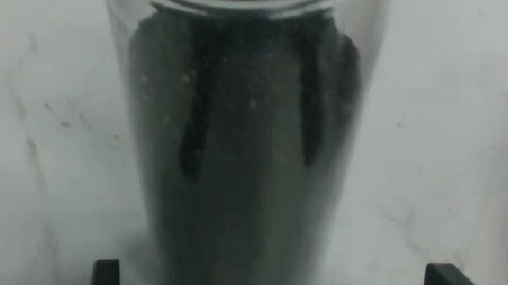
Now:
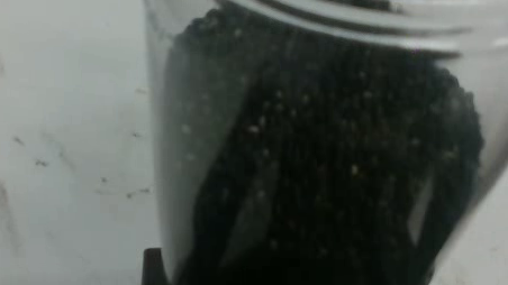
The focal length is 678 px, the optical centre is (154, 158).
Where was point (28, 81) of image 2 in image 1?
[56, 57]
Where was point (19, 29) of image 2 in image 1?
[49, 14]
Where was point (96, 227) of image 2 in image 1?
[108, 175]
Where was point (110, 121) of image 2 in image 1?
[123, 90]
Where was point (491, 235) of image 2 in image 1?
[441, 180]
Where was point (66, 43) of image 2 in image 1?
[89, 24]
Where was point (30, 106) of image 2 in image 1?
[57, 77]
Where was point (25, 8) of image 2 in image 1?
out of view
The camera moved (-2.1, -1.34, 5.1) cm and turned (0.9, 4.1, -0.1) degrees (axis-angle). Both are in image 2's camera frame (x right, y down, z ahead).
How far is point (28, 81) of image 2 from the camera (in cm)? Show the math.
In image 1: (56, 57)
Lens distortion: small
With the camera's turn undone = (56, 57) rotated by (-0.9, -4.1, 0.1) degrees = (6, 66)
Disparity in x = 6 - 28 = -22 px
Pixels from centre = 6 - 154 = -148 px
Depth = (focal length * move right - pixels from centre * move ahead) / disparity = (678 * (-2.1) - (-148) * 5.1) / (-22) = (-1423.8 - (-754.8)) / (-22) = -669 / (-22) = 30.4 cm
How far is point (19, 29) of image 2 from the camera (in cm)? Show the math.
In image 1: (49, 14)
Lens distortion: small
With the camera's turn undone = (49, 14) rotated by (-0.9, -4.1, 0.1) degrees = (-1, 23)
Disparity in x = -1 - 19 = -20 px
Pixels from centre = -1 - 154 = -155 px
Depth = (focal length * move right - pixels from centre * move ahead) / disparity = (678 * (-2.1) - (-155) * 5.1) / (-20) = (-1423.8 - (-790.5)) / (-20) = -633.3 / (-20) = 31.7 cm
